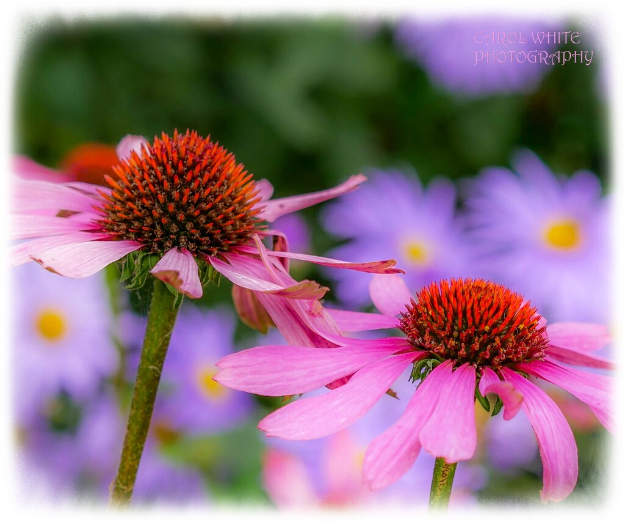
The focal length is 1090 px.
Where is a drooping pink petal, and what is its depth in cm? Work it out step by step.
Position in the image: (293, 367)
Edge pixels: (214, 378), (394, 350)
Size in the image = sqrt((394 - 214)**2 + (378 - 350)**2) = 182 px
Real size ~ 4.3 cm
Distance = focal length * real size / size in the image = 1090 * 4.3 / 182 = 25.8 cm
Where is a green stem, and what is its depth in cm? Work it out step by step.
Position in the image: (144, 388)
Edge pixels: (120, 504), (165, 285)
Size in the image = sqrt((165 - 120)**2 + (504 - 285)**2) = 224 px
Real size ~ 5.7 cm
Distance = focal length * real size / size in the image = 1090 * 5.7 / 224 = 27.7 cm
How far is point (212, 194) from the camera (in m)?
0.307
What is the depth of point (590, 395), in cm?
26.7
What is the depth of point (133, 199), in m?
0.301
